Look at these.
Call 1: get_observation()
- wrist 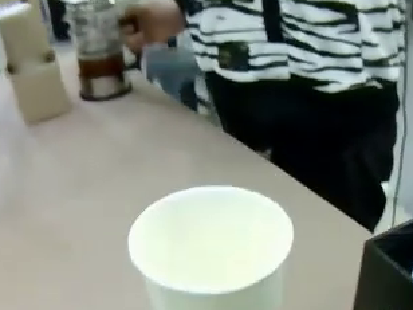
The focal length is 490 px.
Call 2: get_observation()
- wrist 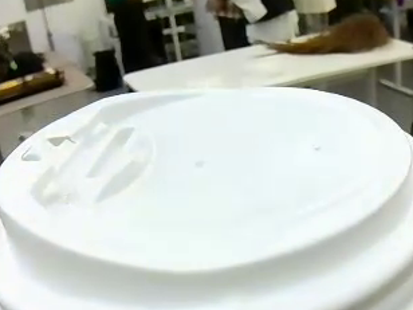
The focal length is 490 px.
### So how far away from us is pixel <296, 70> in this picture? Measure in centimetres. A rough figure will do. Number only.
178

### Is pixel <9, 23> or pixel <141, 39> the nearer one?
pixel <141, 39>

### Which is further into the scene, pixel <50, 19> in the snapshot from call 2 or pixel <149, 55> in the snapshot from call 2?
pixel <50, 19> in the snapshot from call 2

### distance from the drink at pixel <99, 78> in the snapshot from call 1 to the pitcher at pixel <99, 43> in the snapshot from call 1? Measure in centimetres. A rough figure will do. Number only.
6

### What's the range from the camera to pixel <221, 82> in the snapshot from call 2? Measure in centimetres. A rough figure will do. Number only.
176

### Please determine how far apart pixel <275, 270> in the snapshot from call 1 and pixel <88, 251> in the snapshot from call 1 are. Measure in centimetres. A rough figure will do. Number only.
31

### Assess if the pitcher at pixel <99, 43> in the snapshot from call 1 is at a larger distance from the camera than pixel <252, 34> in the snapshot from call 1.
Yes

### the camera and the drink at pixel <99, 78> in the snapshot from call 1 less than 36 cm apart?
No

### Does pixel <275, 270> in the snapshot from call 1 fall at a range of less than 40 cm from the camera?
Yes

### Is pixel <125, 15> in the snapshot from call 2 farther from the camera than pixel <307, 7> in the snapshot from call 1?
Yes

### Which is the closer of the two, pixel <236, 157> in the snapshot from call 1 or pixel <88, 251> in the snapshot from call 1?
pixel <88, 251> in the snapshot from call 1

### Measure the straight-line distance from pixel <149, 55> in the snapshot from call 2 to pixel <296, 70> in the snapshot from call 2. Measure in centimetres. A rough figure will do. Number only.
299

